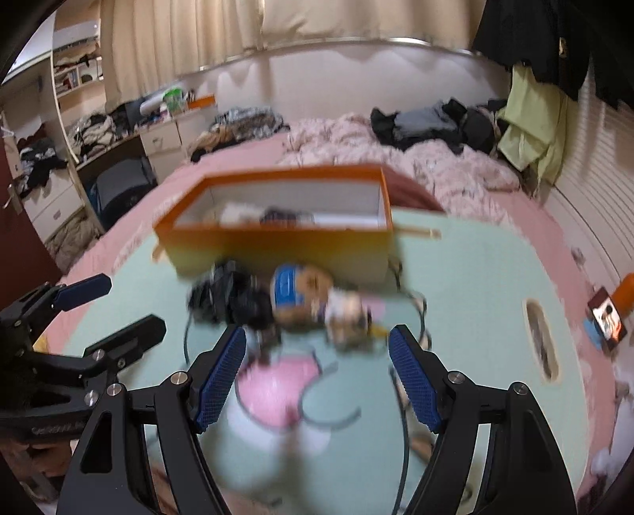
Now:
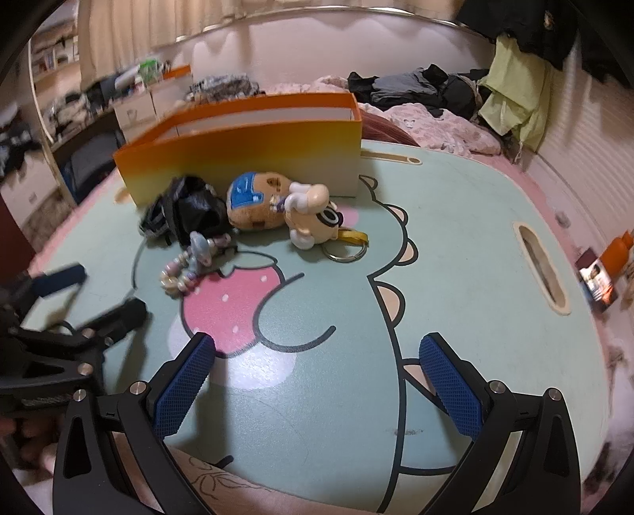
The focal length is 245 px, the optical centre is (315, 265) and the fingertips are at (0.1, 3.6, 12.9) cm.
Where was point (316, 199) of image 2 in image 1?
[351, 314]
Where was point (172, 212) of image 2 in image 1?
[224, 310]
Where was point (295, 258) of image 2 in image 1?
[331, 352]
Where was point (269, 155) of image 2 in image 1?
[307, 249]
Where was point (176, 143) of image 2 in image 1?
[220, 232]
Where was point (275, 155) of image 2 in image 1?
[313, 249]
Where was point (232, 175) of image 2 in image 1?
[272, 262]
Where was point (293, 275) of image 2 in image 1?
[330, 367]
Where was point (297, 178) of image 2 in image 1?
[332, 270]
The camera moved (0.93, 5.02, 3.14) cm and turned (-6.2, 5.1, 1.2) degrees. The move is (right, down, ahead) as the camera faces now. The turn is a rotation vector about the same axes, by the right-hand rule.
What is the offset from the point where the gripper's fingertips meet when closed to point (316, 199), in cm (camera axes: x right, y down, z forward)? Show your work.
Match in image 1: (351, 314)
Lens distortion: small
With the camera's turn undone = (351, 314) rotated by (6.2, -5.1, -1.2) degrees = (329, 286)
Parallax in y = 286 - 199 = 87 px
Pixels from centre = 286 - 265 = 21 px
Depth = (focal length * move down - pixels from centre * move ahead) / parallax = (245 * 5.02 - 21 * 3.14) / 87 = (1229.9 - 65.94) / 87 = 1163.96 / 87 = 13.4 cm
Right of the camera = (x - centre x) * depth / focal length = (316 - 315) * 13.4 / 245 = 0.1 cm
Down from the camera = (y - centre y) * depth / focal length = (199 - 265) * 13.4 / 245 = -3.6 cm
Offset = (right, down, depth) - fingertips = (0.1, -3.6, 13.4) - (0.1, 3.6, 12.9) = (0.0, -7.2, 0.5) cm
If I closed now, would that point be between the fingertips? no
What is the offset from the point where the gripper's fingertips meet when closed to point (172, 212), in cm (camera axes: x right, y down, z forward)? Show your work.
Match in image 1: (224, 310)
Lens distortion: too large to triangulate
Depth by eye ~ 13.4 cm
Right of the camera ~ -9.1 cm
Down from the camera ~ -3.4 cm
Offset = (right, down, depth) - fingertips = (-9.1, -3.4, 13.4) - (0.1, 3.6, 12.9) = (-9.2, -7.0, 0.5) cm
If I closed now, would that point be between the fingertips? no
